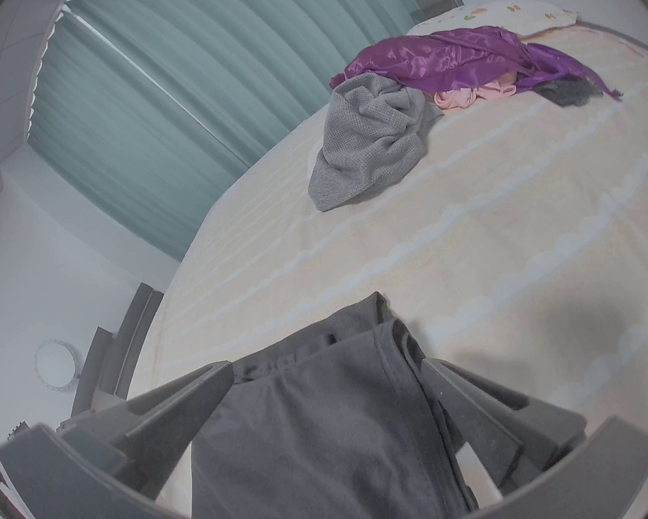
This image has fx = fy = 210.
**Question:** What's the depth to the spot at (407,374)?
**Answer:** 108 millimetres

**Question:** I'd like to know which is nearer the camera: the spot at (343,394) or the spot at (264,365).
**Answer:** the spot at (343,394)

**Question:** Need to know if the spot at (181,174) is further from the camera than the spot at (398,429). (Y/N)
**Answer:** Y

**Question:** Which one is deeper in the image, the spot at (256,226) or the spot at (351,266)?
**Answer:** the spot at (256,226)

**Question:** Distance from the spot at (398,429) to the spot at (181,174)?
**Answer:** 2015 millimetres

